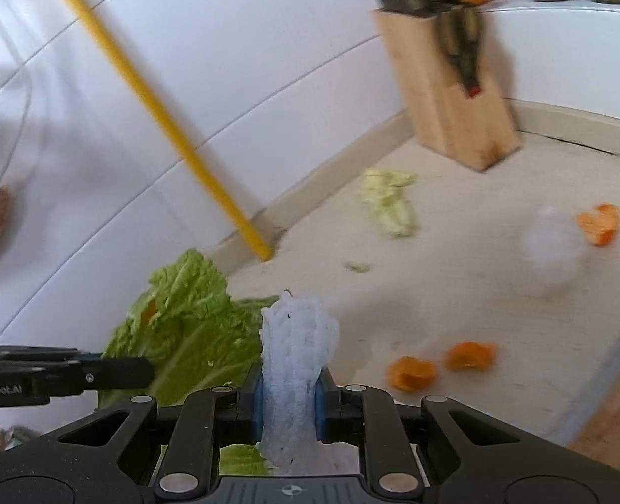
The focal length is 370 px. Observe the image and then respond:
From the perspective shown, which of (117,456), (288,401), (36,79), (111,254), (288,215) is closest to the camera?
(117,456)

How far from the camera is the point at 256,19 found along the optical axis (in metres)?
0.421

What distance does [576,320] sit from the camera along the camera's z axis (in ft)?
0.716

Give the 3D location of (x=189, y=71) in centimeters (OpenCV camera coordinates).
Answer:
(-14.9, -23.1, 41.5)

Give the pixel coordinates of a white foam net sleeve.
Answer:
[298, 344]

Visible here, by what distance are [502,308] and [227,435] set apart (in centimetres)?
24.7

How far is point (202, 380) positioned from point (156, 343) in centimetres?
3.4

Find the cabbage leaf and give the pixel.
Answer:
(188, 329)

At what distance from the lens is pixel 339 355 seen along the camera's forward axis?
313mm

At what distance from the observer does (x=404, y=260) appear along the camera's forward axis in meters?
0.361

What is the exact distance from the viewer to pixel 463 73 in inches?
13.68

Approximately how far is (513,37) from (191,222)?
485mm

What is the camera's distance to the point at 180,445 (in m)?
0.064

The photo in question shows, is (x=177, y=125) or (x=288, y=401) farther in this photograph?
(x=177, y=125)

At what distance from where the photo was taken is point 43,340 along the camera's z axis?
445mm

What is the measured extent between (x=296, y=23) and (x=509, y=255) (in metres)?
0.396

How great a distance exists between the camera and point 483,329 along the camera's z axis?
259 mm

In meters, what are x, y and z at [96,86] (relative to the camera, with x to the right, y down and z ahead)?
(-0.257, -0.211, 0.372)

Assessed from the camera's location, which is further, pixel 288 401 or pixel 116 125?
pixel 116 125

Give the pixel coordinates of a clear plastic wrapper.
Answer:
(551, 254)
